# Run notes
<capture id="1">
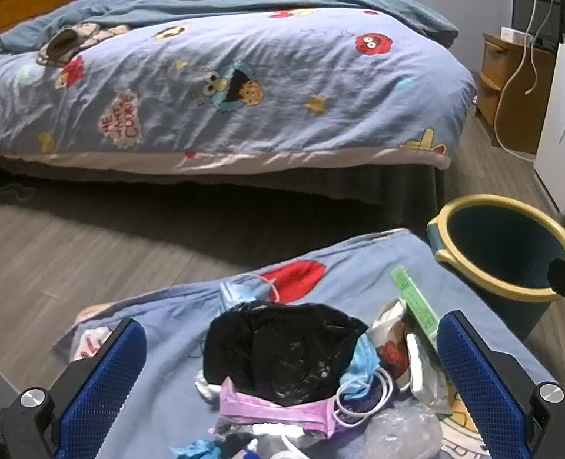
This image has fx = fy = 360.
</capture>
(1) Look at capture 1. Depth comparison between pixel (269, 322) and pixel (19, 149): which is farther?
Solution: pixel (19, 149)
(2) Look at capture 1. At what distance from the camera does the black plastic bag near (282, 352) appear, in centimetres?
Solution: 32.9
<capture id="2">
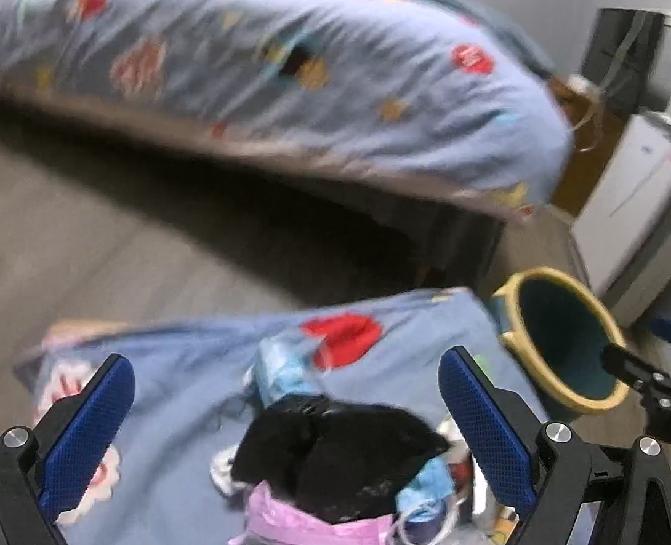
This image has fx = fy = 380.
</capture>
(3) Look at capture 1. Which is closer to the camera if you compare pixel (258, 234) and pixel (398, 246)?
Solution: pixel (398, 246)
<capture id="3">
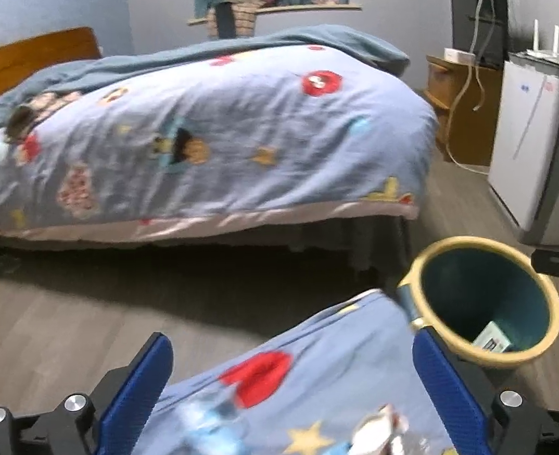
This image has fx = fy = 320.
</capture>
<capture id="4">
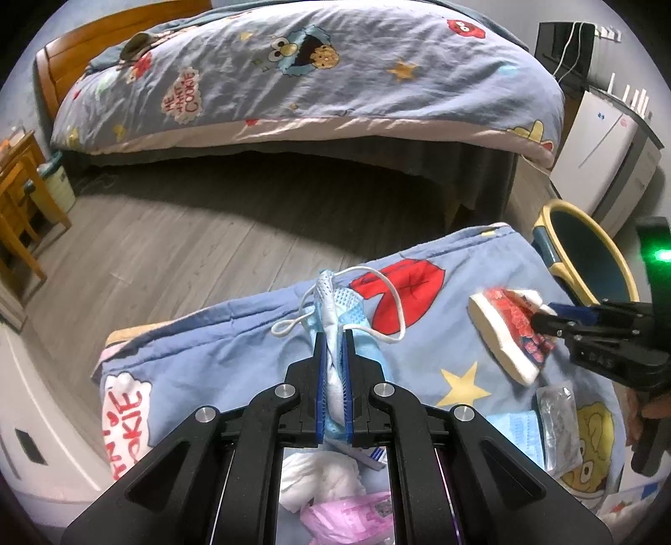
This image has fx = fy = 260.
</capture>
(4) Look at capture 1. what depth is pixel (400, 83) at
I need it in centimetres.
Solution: 59.4
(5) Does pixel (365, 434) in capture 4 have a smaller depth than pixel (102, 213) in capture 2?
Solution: Yep
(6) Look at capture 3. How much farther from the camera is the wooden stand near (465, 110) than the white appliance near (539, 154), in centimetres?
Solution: 50.2
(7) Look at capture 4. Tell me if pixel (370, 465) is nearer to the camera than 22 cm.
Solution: Yep
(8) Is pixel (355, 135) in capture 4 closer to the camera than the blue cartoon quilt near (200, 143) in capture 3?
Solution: Yep
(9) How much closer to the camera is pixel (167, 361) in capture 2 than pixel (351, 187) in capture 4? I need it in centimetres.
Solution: 38.3
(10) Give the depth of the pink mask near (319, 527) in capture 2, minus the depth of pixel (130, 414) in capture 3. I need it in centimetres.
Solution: 15.7
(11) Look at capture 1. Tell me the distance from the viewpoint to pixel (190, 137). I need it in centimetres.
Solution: 81.4
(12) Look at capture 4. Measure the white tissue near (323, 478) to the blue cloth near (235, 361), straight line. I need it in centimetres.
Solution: 10.7
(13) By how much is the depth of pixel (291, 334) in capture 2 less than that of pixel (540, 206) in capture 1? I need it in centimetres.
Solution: 66.3
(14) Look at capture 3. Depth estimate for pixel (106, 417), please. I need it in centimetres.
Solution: 6.6
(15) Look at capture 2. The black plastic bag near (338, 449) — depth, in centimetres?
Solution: 24.6
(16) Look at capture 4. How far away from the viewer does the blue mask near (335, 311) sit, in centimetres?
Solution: 13.2
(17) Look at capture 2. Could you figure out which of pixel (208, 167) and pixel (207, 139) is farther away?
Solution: pixel (208, 167)
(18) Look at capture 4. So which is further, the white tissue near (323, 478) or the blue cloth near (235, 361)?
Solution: blue cloth
